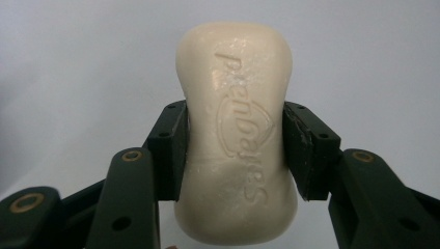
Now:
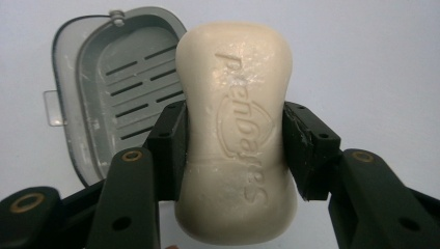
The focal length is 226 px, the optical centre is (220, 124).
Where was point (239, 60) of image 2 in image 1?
moved
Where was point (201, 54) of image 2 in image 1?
moved
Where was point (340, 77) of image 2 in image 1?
[156, 19]
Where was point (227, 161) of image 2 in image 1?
moved
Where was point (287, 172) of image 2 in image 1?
on the gripper
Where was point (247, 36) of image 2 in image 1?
moved
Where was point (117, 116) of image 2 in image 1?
out of view
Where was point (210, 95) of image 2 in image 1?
moved
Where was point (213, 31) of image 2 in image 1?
moved
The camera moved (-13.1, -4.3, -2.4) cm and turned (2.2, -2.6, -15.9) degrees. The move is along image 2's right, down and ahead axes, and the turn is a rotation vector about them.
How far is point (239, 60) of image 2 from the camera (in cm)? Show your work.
In image 1: it moved, so can't triangulate
Depth ≈ 9.0 cm
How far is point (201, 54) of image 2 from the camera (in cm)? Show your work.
In image 1: it moved, so can't triangulate
Depth ≈ 8.9 cm
